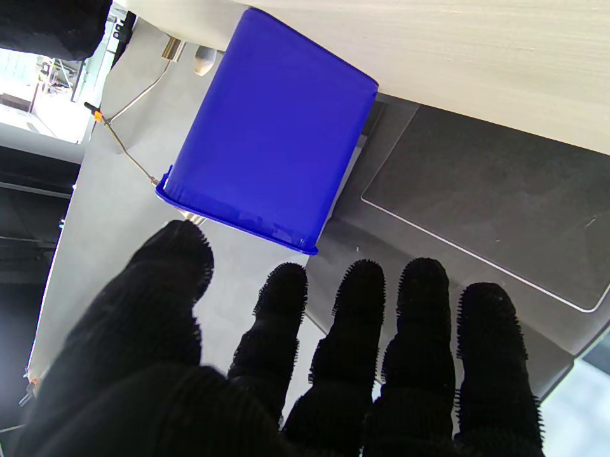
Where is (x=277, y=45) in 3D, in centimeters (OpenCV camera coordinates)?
(-3.1, -21.3, 40.9)

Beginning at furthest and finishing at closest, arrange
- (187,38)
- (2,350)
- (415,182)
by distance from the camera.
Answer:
(2,350), (187,38), (415,182)

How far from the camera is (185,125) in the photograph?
33.72 inches

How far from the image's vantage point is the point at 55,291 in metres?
1.084

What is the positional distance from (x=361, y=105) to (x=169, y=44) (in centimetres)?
69.1

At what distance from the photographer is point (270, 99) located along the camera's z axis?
1.384 feet

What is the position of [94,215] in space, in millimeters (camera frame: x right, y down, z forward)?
(-602, -37, 1001)

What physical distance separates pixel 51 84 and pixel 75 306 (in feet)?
15.865

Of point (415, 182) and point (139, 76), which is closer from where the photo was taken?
point (415, 182)

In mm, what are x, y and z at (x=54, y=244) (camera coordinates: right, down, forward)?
(-3432, 215, 4763)

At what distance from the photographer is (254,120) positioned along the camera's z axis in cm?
42.3

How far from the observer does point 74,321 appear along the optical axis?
1.064 meters

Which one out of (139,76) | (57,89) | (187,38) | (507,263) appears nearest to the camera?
(507,263)

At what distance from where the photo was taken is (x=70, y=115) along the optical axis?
4931mm

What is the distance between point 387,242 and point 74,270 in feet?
3.213

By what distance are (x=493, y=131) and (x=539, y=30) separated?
0.282m

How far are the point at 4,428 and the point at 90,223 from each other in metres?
2.293

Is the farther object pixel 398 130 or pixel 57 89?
pixel 57 89

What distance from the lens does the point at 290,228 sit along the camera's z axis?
46.8 centimetres

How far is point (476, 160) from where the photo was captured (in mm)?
472

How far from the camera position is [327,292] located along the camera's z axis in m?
0.562

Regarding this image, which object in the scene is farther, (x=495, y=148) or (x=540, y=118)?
(x=495, y=148)

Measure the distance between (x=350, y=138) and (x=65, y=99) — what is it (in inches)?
225.56
